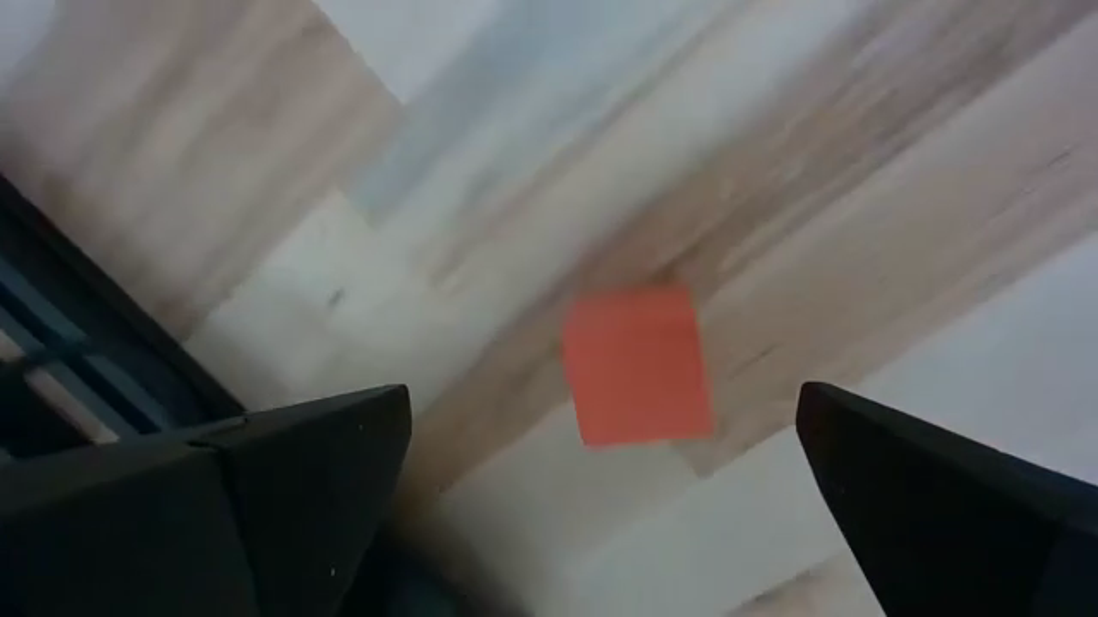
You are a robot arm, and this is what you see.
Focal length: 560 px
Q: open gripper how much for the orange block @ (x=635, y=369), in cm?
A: ~3.0 centimetres.
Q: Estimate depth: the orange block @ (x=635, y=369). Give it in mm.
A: ~126 millimetres.
